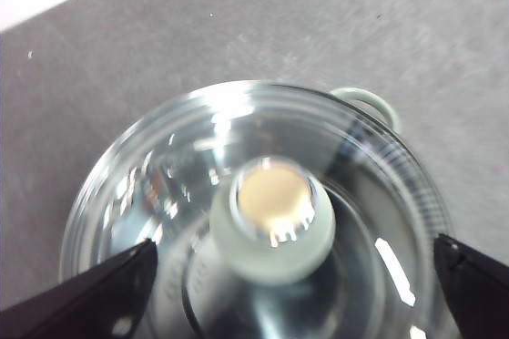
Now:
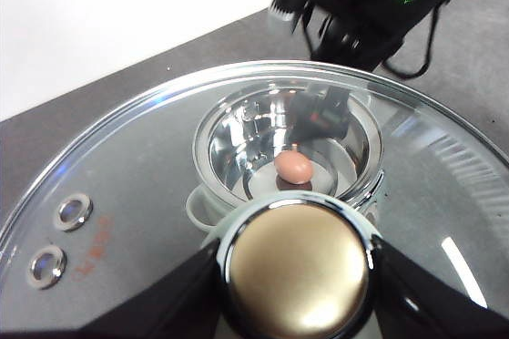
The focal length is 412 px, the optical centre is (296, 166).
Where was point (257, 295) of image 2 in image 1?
moved
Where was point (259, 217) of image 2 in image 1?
moved
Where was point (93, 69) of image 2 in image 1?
out of view
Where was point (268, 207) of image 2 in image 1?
moved
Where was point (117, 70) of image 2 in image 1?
out of view
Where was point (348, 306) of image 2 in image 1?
moved
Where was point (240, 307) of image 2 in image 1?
moved
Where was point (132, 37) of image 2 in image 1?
out of view
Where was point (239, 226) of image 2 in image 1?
moved
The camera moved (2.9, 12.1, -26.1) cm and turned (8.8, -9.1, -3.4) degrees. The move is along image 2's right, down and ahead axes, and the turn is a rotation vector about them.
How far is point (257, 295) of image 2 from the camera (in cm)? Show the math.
Match in image 1: it moved, so can't triangulate
Depth ≈ 10.2 cm
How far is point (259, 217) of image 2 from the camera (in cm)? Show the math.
Match in image 1: it moved, so can't triangulate
Depth ≈ 11.3 cm
